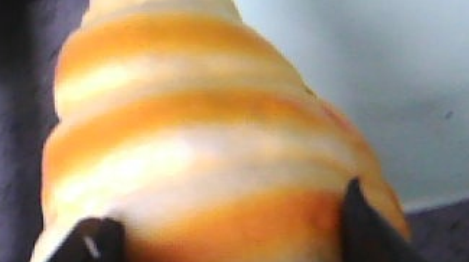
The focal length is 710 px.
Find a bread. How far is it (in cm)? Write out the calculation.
Position in the image: (192, 137)
Edge pixels: (44, 177), (401, 216)
Apparent size = √((401 - 44)² + (216 - 177)²) = 359 px
Real size ≈ 6.4 cm
Distance = focal length · real size / apparent size = 710 · 6.4 / 359 = 12.7 cm
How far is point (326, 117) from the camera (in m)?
0.134
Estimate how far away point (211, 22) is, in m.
0.144
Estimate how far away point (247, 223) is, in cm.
10.9
